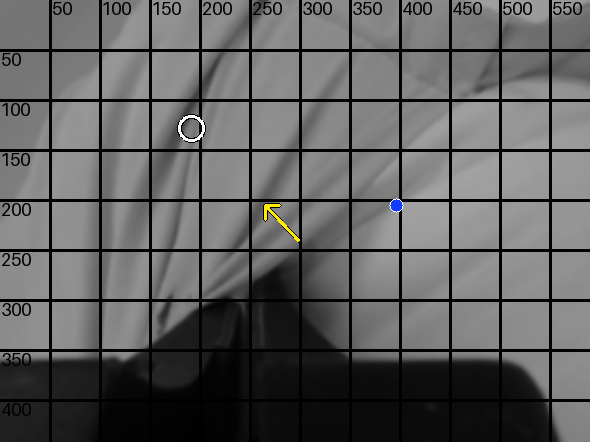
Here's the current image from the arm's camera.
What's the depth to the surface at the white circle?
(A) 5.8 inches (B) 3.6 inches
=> A
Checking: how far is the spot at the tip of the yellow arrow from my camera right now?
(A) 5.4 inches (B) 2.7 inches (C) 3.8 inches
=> A
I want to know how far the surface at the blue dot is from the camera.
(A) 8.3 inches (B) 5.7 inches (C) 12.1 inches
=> B
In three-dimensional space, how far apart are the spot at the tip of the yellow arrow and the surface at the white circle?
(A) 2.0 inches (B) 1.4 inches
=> B
